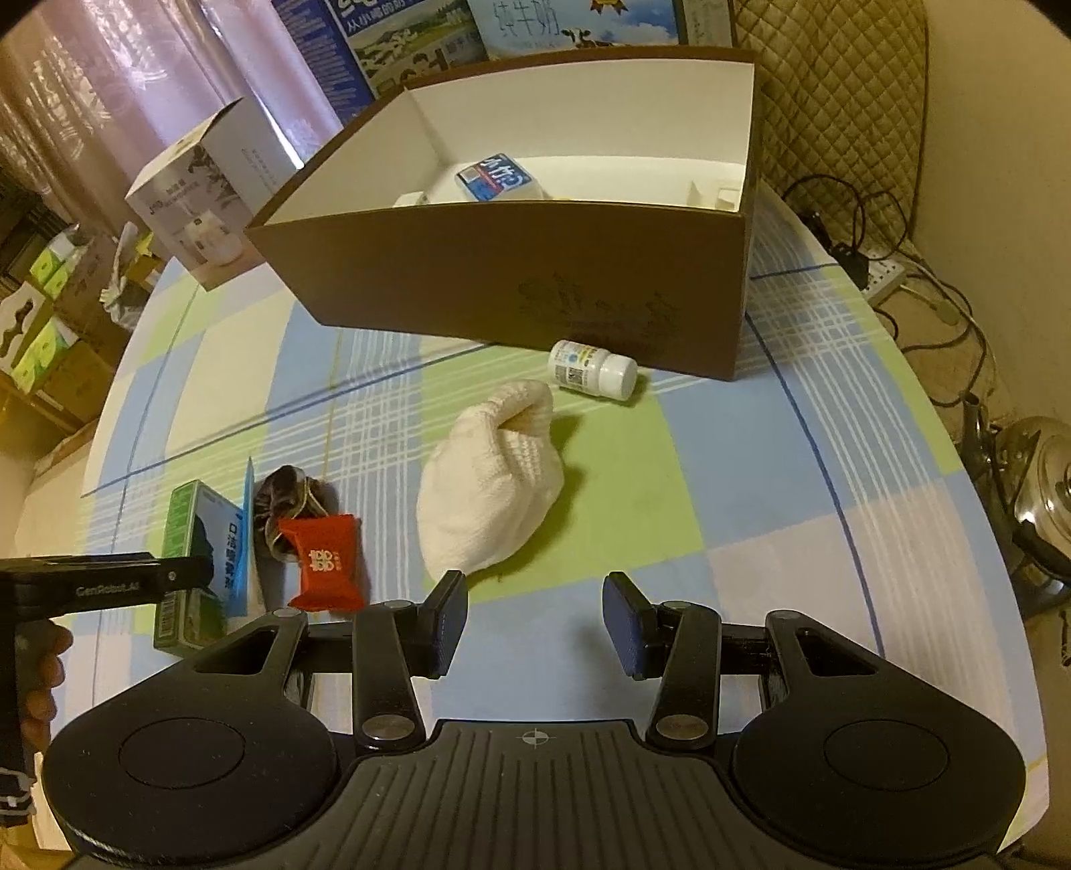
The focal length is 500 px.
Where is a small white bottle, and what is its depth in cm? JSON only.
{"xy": [593, 369], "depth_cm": 27.5}
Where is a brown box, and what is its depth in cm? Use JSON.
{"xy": [535, 282], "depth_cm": 26.0}
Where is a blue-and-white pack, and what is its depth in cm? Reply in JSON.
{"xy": [495, 178], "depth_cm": 38.0}
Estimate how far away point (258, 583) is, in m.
0.274
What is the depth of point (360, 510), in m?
0.302
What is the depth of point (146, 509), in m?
0.370
